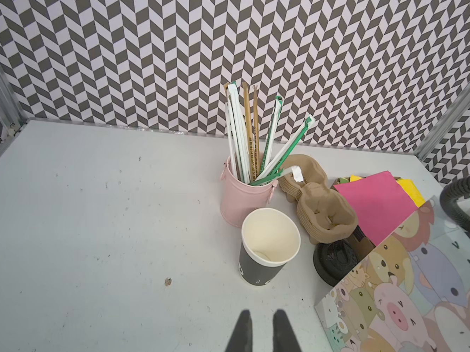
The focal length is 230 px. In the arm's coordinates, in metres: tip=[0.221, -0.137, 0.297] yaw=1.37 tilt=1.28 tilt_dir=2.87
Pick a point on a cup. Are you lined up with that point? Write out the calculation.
Cup: at (270, 234)
Where the gripper would land if lowered straight down: below the image
Error right in the image ≈ 0.075 m
Error up in the image ≈ 0.197 m
Image right, in the arm's axes = (cos(yaw), sin(yaw)) = (cos(1.37), sin(1.37)) = (0.199, 0.980)
Image up, in the arm's axes = (-sin(yaw), cos(yaw)) = (-0.980, 0.199)
Move = error right × image right + error up × image up = 0.075 × (0.199, 0.980) + 0.197 × (-0.980, 0.199) = (-0.178, 0.113) m
Target = tip + move = (0.221, -0.137) + (-0.178, 0.113) = (0.043, -0.024) m
Distance to move = √((-0.178)² + 0.113²) = 0.211 m
Lined up (within 0.02 m)? 0.211 ≥ 0.02, so no
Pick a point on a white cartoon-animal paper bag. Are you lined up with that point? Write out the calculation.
White cartoon-animal paper bag: at (423, 315)
Where the gripper would land if lowered straight down: below the image
Error right in the image ≈ 0.192 m
Error up in the image ≈ 0.051 m
Image right, in the arm's axes = (cos(yaw), sin(yaw)) = (cos(1.37), sin(1.37)) = (0.199, 0.980)
Image up, in the arm's axes = (-sin(yaw), cos(yaw)) = (-0.980, 0.199)
Move = error right × image right + error up × image up = 0.192 × (0.199, 0.980) + 0.051 × (-0.980, 0.199) = (-0.012, 0.198) m
Target = tip + move = (0.221, -0.137) + (-0.012, 0.198) = (0.209, 0.061) m
Distance to move = √((-0.012)² + 0.198²) = 0.198 m
Lined up (within 0.02 m)? 0.198 ≥ 0.02, so no
